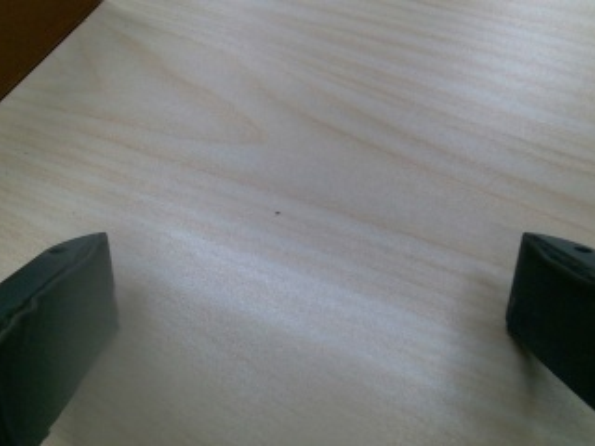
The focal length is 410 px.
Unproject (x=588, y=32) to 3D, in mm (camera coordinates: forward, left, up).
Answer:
(148, -103, 68)

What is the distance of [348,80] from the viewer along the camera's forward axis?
5.29 inches

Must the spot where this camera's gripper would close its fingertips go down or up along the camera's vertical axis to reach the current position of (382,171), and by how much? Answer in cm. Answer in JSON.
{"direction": "up", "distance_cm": 2.1}

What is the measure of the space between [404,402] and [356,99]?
0.293 ft

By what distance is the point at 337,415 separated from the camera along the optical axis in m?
0.091

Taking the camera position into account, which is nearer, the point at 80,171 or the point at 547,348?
the point at 547,348

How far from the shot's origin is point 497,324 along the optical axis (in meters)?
0.101

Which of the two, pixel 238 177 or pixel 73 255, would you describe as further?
pixel 238 177

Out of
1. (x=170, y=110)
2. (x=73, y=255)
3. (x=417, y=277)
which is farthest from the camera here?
(x=170, y=110)

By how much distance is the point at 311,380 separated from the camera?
94 mm

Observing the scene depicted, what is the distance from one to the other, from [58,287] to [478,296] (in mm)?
94

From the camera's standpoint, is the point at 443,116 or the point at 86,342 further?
the point at 443,116

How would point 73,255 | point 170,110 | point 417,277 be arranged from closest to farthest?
point 73,255
point 417,277
point 170,110

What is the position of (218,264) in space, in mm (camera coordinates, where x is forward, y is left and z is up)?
(106, 21, -11)

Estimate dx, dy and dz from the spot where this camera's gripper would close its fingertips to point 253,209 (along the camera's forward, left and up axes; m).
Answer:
(0.000, 0.015, 0.010)

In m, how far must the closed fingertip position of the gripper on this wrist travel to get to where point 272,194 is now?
0.018

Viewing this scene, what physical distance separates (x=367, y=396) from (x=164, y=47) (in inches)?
5.06

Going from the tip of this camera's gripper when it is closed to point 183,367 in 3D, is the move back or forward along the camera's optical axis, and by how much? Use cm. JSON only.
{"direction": "back", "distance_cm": 1.8}

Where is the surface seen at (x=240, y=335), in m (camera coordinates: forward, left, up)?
(0.098, 0.014, -0.027)

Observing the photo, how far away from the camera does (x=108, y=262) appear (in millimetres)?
81

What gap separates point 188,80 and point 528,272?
4.43 inches

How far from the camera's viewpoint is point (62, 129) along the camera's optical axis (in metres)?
0.124

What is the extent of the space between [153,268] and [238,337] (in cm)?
2.9

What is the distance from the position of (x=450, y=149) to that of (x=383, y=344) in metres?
0.062

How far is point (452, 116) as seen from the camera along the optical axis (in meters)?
0.129

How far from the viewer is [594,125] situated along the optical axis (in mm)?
129

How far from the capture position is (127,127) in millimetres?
125
